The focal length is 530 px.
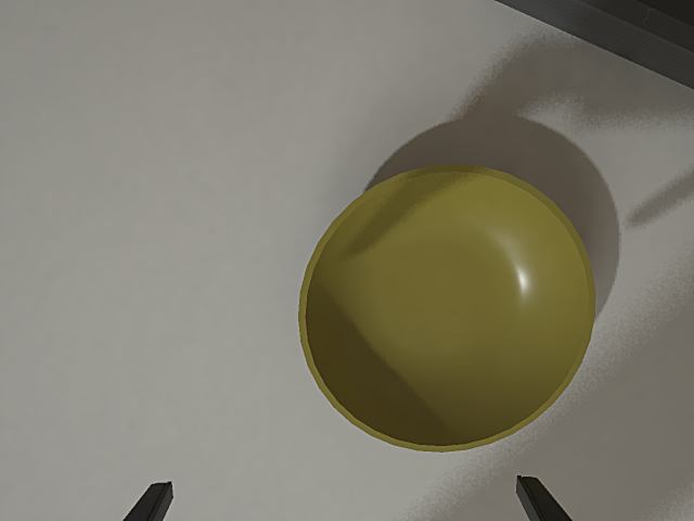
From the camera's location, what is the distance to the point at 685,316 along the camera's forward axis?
10.13 inches

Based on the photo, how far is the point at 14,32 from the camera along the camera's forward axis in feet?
0.719

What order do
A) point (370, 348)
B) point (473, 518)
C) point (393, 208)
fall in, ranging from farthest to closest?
point (473, 518), point (370, 348), point (393, 208)

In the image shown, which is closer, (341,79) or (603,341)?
(341,79)

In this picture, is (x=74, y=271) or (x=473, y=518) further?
(x=473, y=518)

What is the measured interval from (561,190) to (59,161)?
0.224 m

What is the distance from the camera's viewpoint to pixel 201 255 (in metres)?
0.241

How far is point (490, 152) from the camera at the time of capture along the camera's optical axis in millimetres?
237

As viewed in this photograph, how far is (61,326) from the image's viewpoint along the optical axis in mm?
245

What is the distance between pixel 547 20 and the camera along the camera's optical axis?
0.224m

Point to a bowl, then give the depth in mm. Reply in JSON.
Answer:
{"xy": [447, 307], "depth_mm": 247}

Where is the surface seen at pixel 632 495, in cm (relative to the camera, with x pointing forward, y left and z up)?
(27.6, -14.9, -12.3)

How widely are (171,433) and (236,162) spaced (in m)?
0.135

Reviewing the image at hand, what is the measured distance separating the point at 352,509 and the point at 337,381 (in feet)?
0.276

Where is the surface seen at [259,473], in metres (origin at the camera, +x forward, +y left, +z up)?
(0.265, 0.044, -0.107)

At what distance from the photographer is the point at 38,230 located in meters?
0.236

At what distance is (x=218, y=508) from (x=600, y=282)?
0.219m

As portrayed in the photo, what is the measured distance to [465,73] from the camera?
0.755 feet
